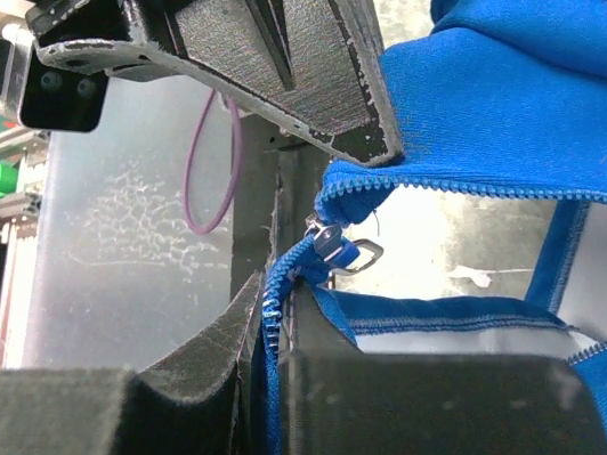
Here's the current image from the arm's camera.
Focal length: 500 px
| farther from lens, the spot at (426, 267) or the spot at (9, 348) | The spot at (9, 348) |
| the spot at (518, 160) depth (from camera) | 0.154 m |
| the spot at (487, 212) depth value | 0.393 m |
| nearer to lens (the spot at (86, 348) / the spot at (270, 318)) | The spot at (270, 318) |
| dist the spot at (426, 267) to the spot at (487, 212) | 0.066 m |
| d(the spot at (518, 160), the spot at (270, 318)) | 0.097 m |
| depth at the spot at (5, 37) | 0.188 m |
